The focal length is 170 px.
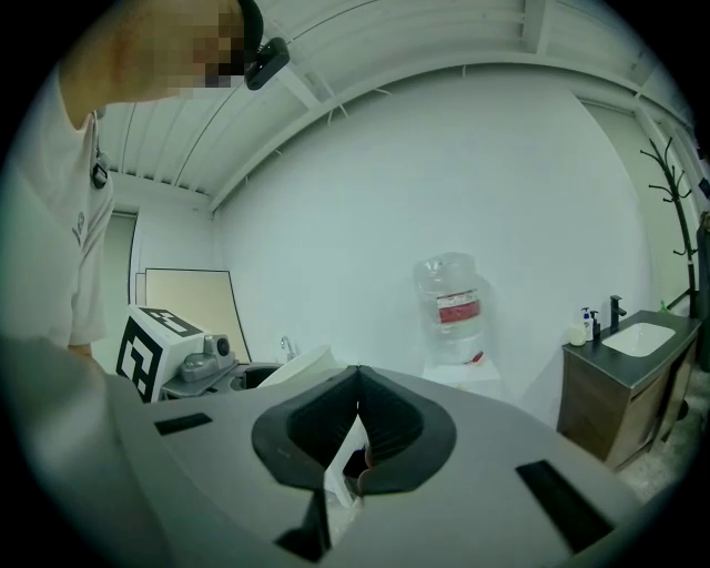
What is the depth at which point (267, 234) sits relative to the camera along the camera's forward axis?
1330 mm

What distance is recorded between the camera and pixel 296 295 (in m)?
1.177

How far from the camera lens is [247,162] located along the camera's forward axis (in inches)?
49.55

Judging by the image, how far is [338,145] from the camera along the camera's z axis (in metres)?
1.036

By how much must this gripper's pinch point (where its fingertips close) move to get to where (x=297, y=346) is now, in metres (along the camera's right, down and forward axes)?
(-0.436, 0.425, 1.075)

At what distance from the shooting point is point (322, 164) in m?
1.096

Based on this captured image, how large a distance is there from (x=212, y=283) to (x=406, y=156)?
6.703 ft

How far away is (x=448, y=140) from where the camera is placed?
28.83 inches

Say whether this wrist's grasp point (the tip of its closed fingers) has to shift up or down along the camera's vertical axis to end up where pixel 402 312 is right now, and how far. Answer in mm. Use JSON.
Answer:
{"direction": "down", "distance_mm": 101}

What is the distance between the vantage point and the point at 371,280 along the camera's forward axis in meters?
0.941

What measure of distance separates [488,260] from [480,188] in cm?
38.4

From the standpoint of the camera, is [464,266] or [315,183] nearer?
[464,266]

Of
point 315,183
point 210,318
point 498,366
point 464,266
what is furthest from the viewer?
point 210,318

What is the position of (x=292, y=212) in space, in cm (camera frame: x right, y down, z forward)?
(-50.3, -55.6, 120.7)

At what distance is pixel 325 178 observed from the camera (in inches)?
42.52

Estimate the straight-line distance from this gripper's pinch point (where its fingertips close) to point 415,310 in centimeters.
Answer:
80.0

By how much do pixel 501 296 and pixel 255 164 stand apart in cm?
220.2

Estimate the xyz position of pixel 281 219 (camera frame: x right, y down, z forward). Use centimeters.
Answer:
(-61.9, -52.9, 126.1)

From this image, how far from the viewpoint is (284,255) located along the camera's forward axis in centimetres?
123.4

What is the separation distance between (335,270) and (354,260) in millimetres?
141

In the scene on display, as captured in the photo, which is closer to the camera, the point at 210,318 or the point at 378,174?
the point at 378,174

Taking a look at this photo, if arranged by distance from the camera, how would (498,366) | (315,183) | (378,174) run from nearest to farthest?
(498,366) → (378,174) → (315,183)

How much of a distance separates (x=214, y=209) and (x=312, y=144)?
5.228ft

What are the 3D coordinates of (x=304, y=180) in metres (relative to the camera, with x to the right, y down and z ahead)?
(-0.409, -0.810, 1.164)

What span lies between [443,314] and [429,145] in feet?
3.155

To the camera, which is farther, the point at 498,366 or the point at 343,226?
the point at 343,226

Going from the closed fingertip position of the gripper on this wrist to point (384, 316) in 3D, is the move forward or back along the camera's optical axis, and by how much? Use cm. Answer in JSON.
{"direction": "forward", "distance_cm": 80.2}
